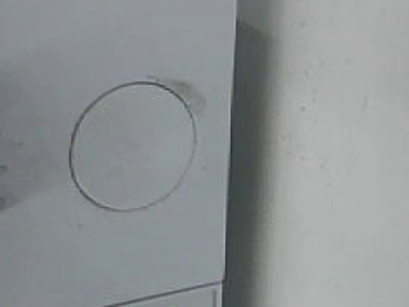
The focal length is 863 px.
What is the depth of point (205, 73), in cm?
22.6
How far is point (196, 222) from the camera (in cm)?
24.1
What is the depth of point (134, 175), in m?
0.227
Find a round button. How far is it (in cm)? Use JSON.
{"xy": [132, 146], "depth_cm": 22.4}
